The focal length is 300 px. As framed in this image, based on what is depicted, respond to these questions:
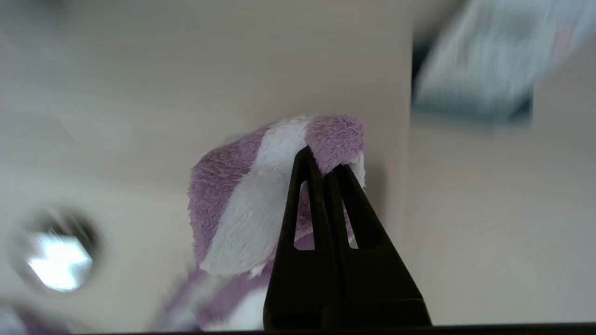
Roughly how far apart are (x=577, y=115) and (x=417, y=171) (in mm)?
166

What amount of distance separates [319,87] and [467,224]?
0.175 meters

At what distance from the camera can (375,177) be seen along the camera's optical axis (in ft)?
0.849

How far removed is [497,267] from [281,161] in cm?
23.4

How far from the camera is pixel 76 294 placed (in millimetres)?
307

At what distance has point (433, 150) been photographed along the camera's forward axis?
0.268 m

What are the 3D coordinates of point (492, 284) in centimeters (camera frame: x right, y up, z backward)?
(16.4, -9.9, -25.1)

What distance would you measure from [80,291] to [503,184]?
42.8 cm

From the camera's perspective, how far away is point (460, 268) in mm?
252

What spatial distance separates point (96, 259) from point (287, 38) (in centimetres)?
29.6

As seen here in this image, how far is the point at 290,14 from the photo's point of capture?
260mm

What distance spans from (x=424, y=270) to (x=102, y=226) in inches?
12.72

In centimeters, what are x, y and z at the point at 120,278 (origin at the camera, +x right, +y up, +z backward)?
(-18.7, -11.5, -31.1)

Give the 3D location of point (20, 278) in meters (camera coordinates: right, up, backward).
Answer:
(-0.288, -0.113, -0.307)

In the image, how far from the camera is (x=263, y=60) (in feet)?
0.826

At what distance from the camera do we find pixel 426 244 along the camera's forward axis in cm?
25.4

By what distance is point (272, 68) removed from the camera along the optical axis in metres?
0.252

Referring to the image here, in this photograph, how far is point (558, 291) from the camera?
254mm
